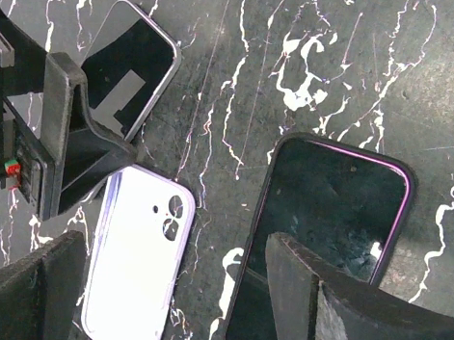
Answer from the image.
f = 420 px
Would the black phone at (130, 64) sit on the right once the photo is rotated through 180 degrees?
Options: yes | no
Answer: yes
After a pan to centre the black phone that goes twice as far as needed, on which side of centre does the black phone end up, left or right?
Options: left | right
Answer: right
